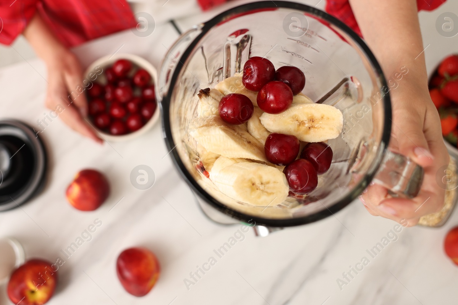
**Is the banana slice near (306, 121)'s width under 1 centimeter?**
no

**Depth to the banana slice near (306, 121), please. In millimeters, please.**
366 millimeters

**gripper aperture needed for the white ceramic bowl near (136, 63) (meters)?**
0.113 meters

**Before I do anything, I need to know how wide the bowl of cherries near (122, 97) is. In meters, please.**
0.112 meters

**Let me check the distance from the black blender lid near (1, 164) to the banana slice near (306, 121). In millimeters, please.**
406 millimeters

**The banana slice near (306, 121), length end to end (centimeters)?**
6.5 centimeters

